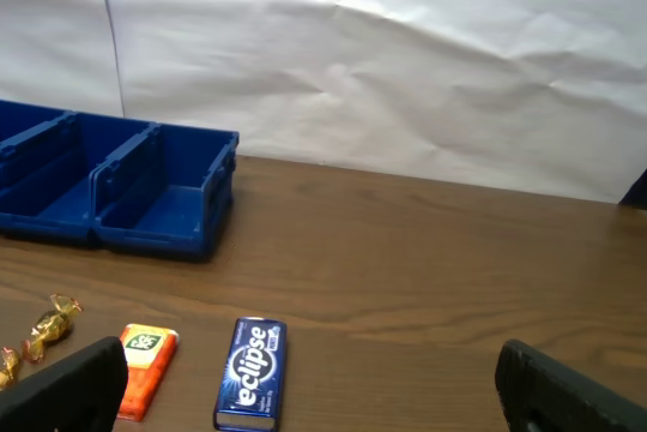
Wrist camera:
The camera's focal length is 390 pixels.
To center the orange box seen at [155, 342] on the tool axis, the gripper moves 0.111 metres to the left and 0.127 metres down.
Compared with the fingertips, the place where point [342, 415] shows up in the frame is lower.
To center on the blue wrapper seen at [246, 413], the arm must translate left.
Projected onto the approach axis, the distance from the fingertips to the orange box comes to 0.121 metres.
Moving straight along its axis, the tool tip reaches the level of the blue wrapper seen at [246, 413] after 0.074 metres.
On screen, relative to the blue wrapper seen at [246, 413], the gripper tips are higher.
